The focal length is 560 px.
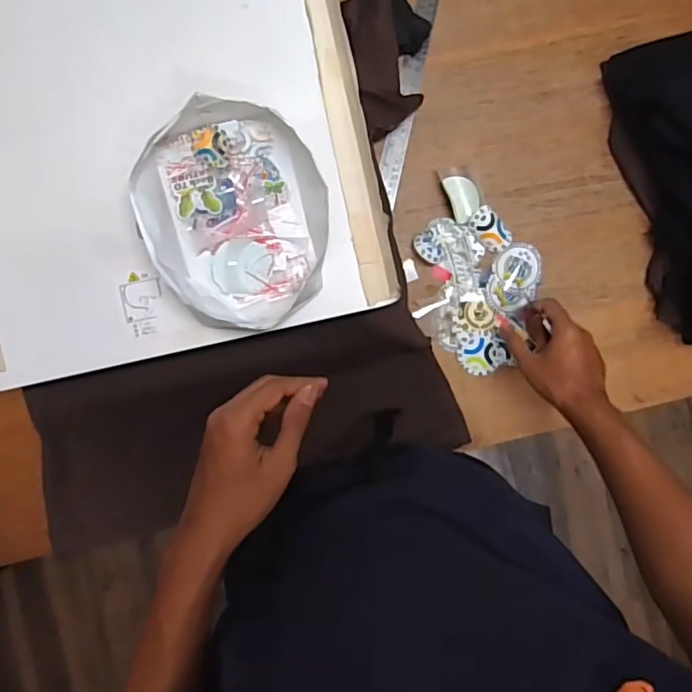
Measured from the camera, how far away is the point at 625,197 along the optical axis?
0.688m

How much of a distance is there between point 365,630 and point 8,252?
463mm

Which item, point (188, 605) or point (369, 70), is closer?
point (188, 605)

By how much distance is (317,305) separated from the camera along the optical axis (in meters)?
0.528

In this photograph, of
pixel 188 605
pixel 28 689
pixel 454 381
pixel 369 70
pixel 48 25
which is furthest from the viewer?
pixel 28 689

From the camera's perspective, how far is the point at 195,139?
50.1cm

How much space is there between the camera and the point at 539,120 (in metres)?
0.680

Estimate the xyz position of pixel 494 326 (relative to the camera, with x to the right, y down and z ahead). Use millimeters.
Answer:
(183, -28, 696)

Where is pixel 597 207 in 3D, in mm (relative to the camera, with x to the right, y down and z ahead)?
(316, -177, 692)

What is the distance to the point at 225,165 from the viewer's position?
1.658 feet

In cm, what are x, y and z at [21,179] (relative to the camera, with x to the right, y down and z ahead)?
(-31.1, -16.2, 52.4)

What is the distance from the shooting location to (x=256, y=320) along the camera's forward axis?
48.7cm

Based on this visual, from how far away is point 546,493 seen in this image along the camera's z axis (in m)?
1.497

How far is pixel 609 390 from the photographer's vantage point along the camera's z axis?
2.337ft

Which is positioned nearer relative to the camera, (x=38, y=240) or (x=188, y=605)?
(x=188, y=605)

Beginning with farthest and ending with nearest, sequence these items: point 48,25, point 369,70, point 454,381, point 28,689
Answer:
point 28,689, point 454,381, point 369,70, point 48,25

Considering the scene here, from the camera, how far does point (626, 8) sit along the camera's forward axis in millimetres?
669

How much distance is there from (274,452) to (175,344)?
6.33 inches

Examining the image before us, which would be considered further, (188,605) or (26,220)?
(26,220)

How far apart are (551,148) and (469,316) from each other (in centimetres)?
23.3

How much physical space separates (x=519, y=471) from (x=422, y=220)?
1.032 meters

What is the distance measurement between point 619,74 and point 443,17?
22.5 cm

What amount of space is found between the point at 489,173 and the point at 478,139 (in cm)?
4.5
